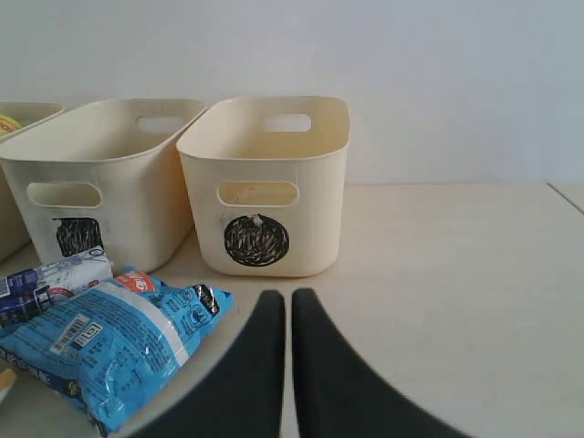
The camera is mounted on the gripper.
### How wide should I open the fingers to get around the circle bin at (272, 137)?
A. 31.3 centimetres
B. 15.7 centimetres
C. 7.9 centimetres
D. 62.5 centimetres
B. 15.7 centimetres

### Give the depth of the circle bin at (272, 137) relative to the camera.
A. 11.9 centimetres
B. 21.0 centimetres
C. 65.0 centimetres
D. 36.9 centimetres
C. 65.0 centimetres

